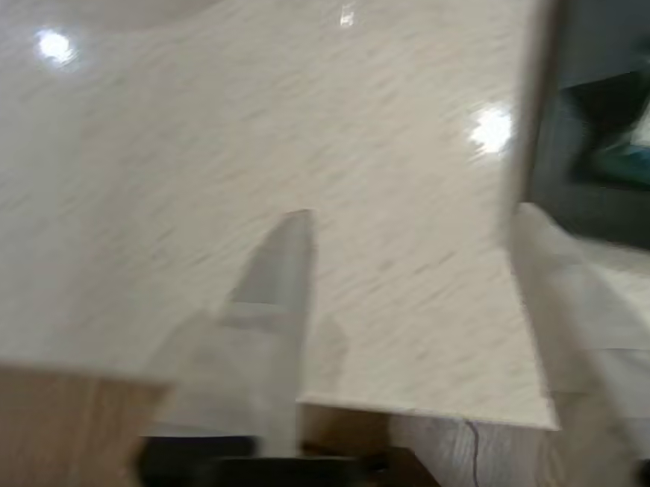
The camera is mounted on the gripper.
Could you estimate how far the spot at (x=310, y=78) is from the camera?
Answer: Approximately 0.220 m.
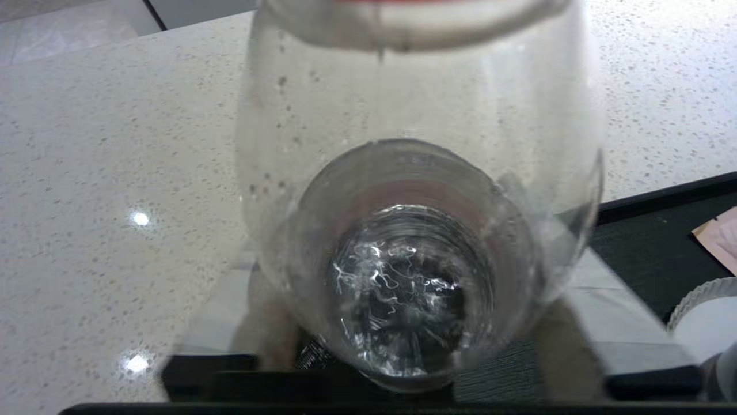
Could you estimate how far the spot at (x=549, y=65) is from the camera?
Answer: Approximately 0.307 m.
